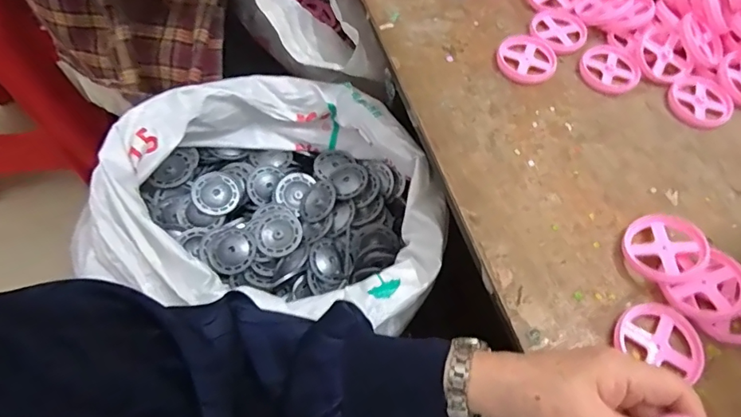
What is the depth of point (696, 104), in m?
0.51
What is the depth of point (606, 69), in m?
0.53
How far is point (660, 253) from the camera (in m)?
0.40
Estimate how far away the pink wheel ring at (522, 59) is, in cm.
53.0
